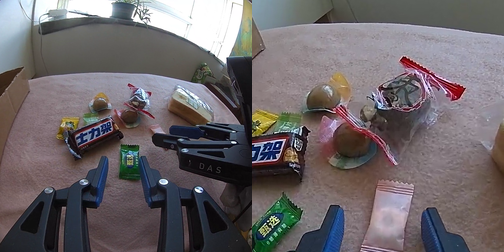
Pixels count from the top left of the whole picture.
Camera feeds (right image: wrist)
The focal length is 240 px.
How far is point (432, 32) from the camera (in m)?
0.24
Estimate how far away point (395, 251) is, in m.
0.12
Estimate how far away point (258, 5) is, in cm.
44.0
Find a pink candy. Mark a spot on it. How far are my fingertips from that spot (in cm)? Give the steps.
Where the fingertips would meet: at (382, 218), depth ≈ 12.9 cm
Pink candy: at (388, 222), depth ≈ 12.9 cm
Ahead = object depth - fingertip depth = 12.9 - 12.9 = 0.0 cm
Right of the fingertips ≈ 0.4 cm
Down from the fingertips ≈ 0.2 cm
Total distance = √(ahead² + right² + down²) = √(0.0² + 0.4² + 0.2²) = 0.4 cm
